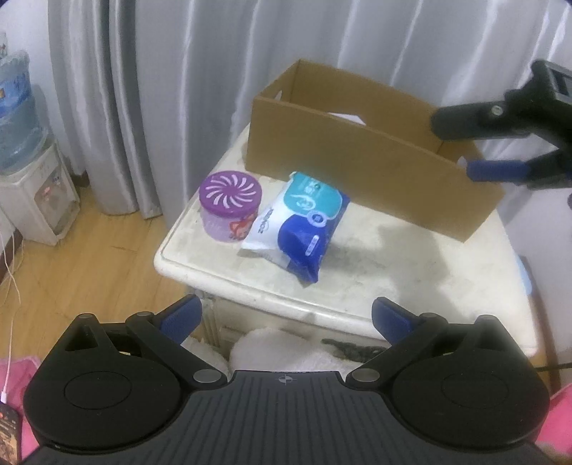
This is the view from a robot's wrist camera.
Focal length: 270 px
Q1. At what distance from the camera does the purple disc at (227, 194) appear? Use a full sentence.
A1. Along the camera's viewing axis, the purple disc at (227, 194) is 25.8 cm out.

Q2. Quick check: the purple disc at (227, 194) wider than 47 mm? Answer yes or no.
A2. yes

